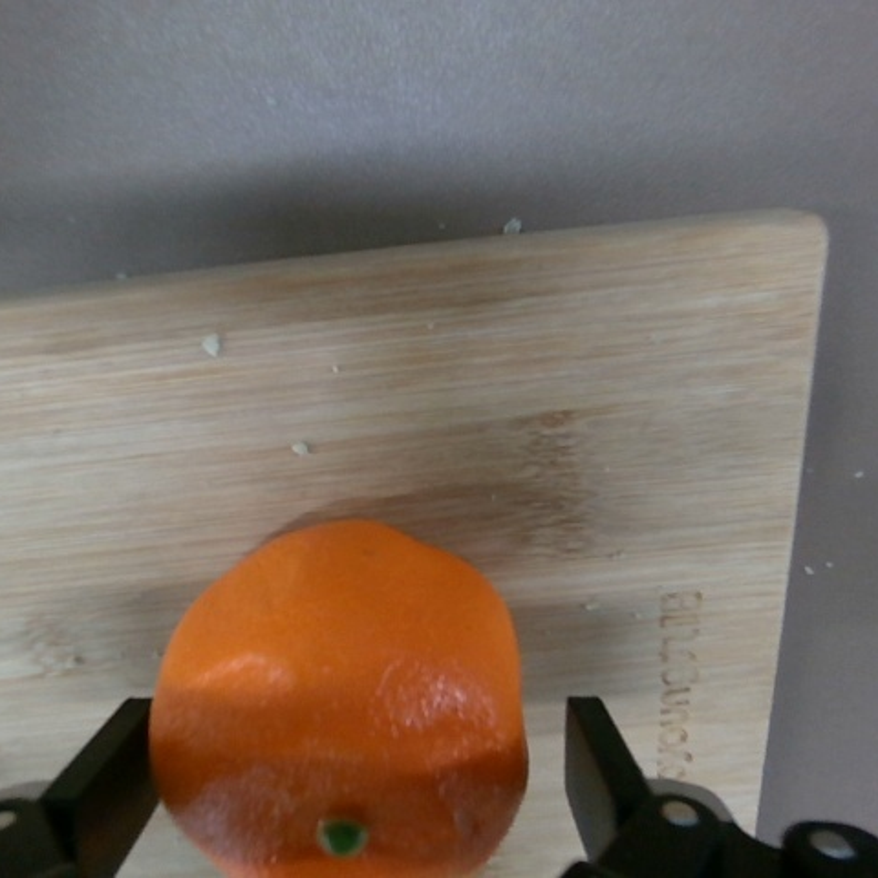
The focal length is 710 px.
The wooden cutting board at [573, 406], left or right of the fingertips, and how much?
Right: 4.4 cm

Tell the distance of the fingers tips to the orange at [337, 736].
~5.1 cm

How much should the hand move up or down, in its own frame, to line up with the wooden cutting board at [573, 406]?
Up: 7.2 cm

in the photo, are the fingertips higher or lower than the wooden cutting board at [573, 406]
Lower

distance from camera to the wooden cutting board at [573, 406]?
~14.8 cm

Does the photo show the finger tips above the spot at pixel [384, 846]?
Yes

